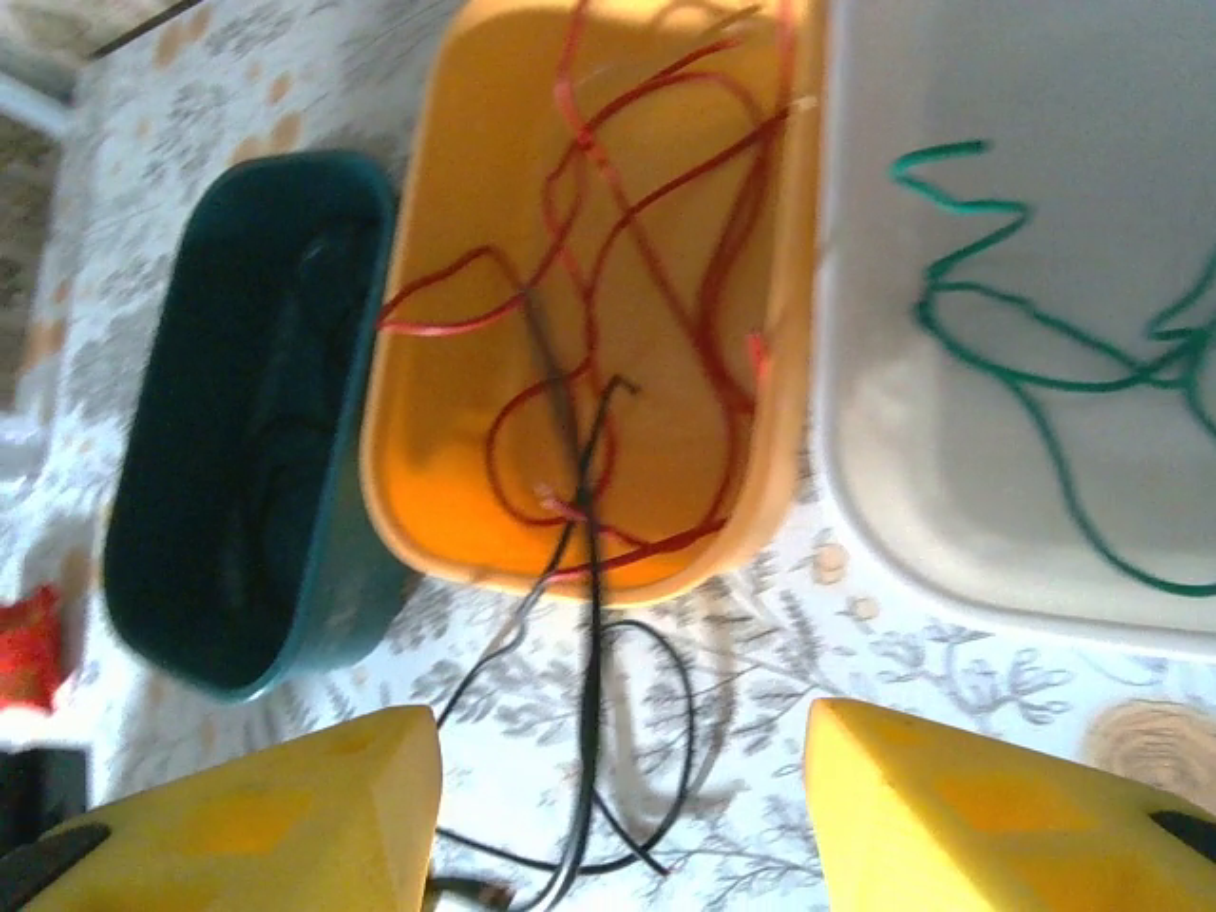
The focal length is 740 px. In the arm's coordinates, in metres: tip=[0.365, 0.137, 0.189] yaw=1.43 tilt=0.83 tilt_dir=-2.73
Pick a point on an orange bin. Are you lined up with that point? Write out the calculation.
Orange bin: at (491, 133)
Spot straight below the gripper: (889, 672)
Offset right in the image ~ -0.134 m
Offset up in the image ~ 0.225 m
Image right, in the arm's axes = (cos(yaw), sin(yaw)) = (cos(1.43), sin(1.43)) = (0.140, 0.990)
Image up, in the arm's axes = (-sin(yaw), cos(yaw)) = (-0.990, 0.140)
Move = offset right * image right + offset up * image up = -0.134 * (0.140, 0.990) + 0.225 * (-0.990, 0.140) = (-0.242, -0.101) m
Target = tip + move = (0.365, 0.137) + (-0.242, -0.101) = (0.123, 0.036) m
Length of the move = sqrt((-0.242)**2 + (-0.101)**2) = 0.262 m
Lined up (within 0.02 m)? 0.262 >= 0.02, so no
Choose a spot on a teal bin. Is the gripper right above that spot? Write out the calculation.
Teal bin: at (251, 574)
Spot straight below the gripper: (889, 672)
Offset right in the image ~ -0.326 m
Offset up in the image ~ 0.050 m
Image right, in the arm's axes = (cos(yaw), sin(yaw)) = (cos(1.43), sin(1.43)) = (0.140, 0.990)
Image up, in the arm's axes = (-sin(yaw), cos(yaw)) = (-0.990, 0.140)
Move = offset right * image right + offset up * image up = -0.326 * (0.140, 0.990) + 0.050 * (-0.990, 0.140) = (-0.095, -0.316) m
Target = tip + move = (0.365, 0.137) + (-0.095, -0.316) = (0.270, -0.179) m
Length of the move = sqrt((-0.095)**2 + (-0.316)**2) = 0.330 m
Lined up (within 0.02 m)? 0.330 >= 0.02, so no
